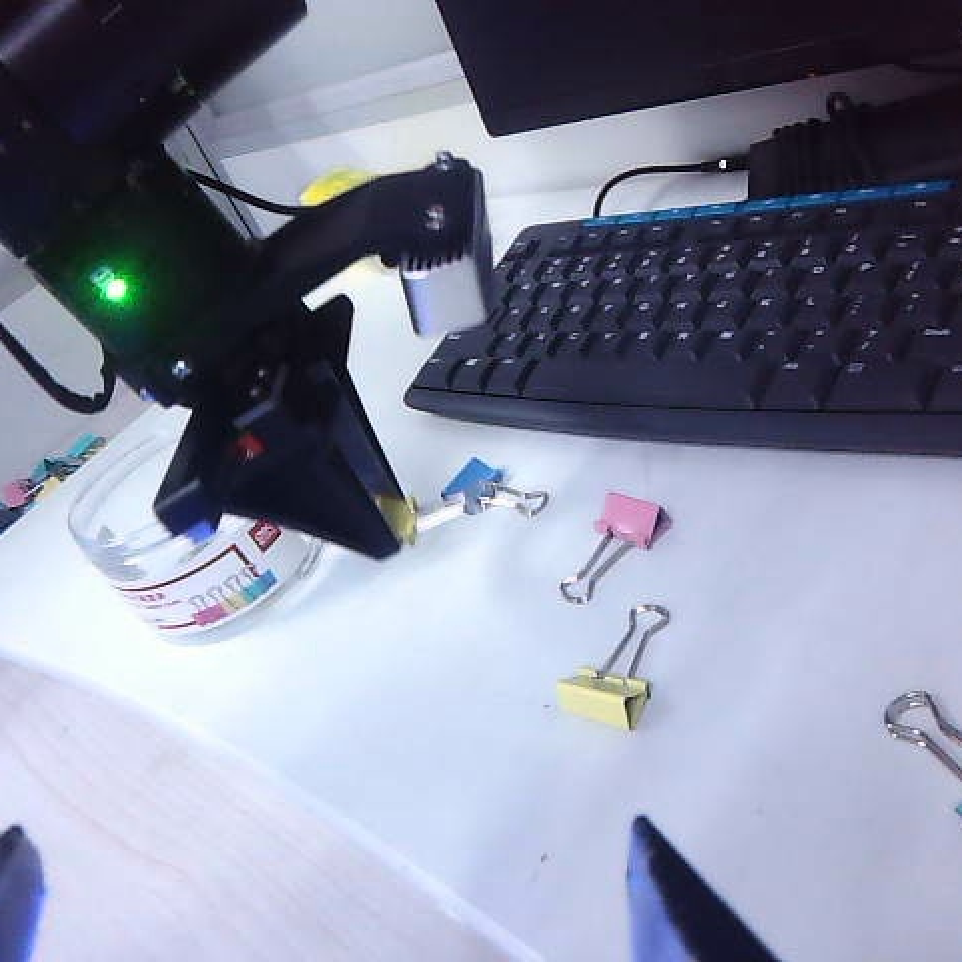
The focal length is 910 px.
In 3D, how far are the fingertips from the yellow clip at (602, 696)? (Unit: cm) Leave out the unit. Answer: 20.1
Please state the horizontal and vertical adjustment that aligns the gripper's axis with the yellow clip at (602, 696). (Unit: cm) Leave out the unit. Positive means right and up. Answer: [6.1, -12.5]
